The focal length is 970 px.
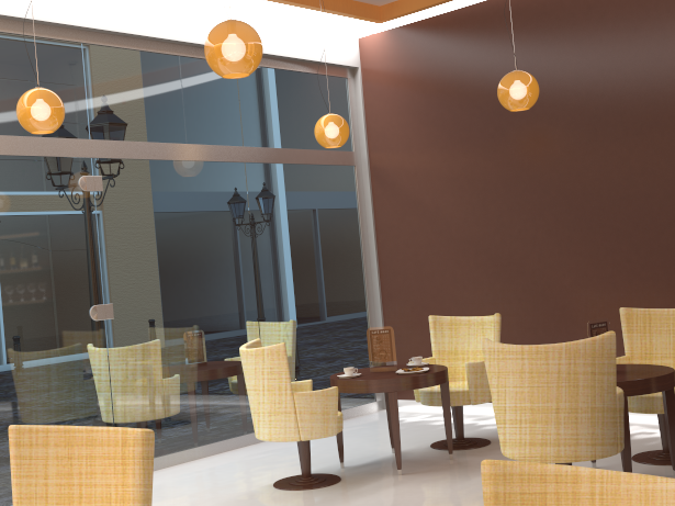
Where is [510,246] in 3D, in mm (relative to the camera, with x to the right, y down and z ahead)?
(1574, -60, 8884)

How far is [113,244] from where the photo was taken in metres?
7.60

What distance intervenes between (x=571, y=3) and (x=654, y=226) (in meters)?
2.04

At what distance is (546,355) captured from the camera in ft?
16.8

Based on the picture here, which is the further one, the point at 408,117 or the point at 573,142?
the point at 408,117

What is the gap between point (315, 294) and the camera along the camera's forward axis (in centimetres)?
931

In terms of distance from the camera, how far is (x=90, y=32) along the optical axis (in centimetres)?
758

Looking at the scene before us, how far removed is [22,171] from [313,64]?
3.47m

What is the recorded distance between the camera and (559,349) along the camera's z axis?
5.12 m

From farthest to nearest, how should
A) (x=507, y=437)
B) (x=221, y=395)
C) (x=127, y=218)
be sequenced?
(x=221, y=395), (x=127, y=218), (x=507, y=437)

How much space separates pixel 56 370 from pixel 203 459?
157 cm

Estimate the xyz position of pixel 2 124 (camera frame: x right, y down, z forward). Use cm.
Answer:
(-241, -92, 695)

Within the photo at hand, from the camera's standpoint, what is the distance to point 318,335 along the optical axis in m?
9.30

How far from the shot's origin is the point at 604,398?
518 centimetres

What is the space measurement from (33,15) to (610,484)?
243 inches

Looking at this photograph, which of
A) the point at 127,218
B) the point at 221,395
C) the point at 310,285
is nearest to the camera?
the point at 127,218

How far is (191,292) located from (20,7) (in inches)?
104

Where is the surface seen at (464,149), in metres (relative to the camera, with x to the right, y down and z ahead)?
(1.19, -0.97, 9.18)

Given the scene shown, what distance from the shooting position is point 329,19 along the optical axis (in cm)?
939

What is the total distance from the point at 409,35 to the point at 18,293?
4.65m

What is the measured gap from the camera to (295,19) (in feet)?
30.4

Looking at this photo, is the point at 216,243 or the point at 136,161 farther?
the point at 216,243
